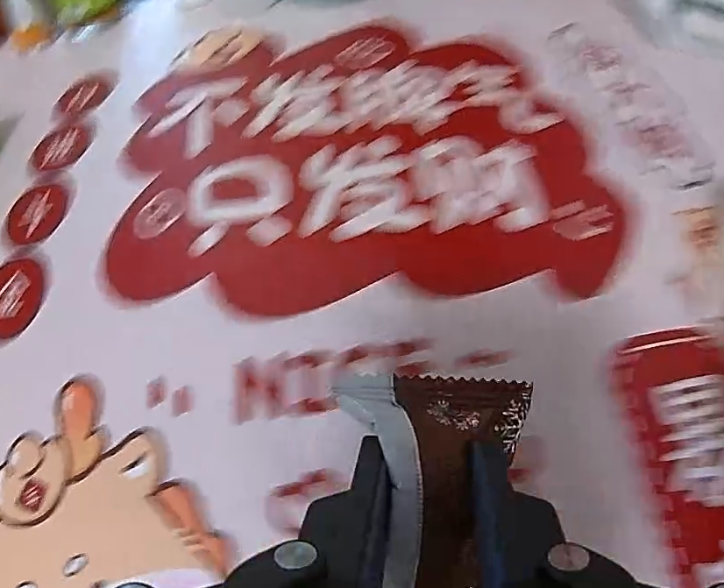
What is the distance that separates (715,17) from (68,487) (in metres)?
0.639

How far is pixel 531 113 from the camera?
36.3 centimetres

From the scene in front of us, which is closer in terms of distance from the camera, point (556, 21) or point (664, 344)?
point (664, 344)

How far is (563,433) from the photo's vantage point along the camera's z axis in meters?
0.230

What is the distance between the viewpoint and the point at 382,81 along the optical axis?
1.261 feet

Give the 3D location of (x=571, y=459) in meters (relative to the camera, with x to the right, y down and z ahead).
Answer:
(0.094, 0.075, 0.222)

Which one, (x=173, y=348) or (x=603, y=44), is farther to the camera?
(x=603, y=44)

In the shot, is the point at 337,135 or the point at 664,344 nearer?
the point at 664,344

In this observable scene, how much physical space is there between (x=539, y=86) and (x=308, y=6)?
236mm

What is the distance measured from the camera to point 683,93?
1.291 feet

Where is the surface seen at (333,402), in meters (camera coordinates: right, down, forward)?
(-0.013, 0.049, 0.242)

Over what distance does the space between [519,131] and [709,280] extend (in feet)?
0.532

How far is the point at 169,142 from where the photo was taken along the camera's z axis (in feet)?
1.148

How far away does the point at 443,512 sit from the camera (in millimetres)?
101

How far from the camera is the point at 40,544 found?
0.201 meters

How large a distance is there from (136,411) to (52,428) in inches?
1.96

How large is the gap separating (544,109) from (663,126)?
0.101 m

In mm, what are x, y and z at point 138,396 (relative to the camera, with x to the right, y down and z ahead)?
(-110, 48, 245)

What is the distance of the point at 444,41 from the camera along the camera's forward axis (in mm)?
421

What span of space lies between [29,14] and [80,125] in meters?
0.212

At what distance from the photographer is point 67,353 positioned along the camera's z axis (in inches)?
10.19

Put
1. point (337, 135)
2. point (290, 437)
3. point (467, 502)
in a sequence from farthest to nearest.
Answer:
point (337, 135)
point (290, 437)
point (467, 502)

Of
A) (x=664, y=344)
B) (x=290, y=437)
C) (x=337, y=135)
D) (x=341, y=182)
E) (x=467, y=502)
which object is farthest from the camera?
(x=337, y=135)
